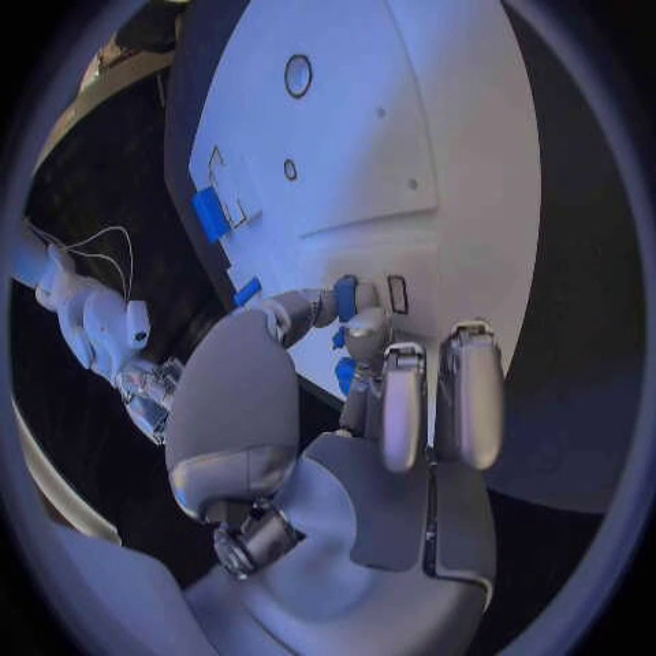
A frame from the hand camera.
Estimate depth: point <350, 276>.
13.0 centimetres

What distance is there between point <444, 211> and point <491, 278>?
3.7 centimetres

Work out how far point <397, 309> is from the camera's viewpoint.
12.1 centimetres

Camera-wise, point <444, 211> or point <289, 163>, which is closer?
point <444, 211>

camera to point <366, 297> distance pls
12.1 centimetres

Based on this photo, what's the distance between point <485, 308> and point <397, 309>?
5.8 centimetres

